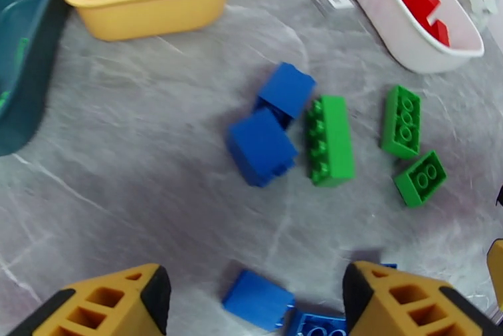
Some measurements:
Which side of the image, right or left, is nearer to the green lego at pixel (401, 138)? Right
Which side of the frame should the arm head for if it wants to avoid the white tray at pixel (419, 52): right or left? Left
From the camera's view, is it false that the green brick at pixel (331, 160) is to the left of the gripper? Yes
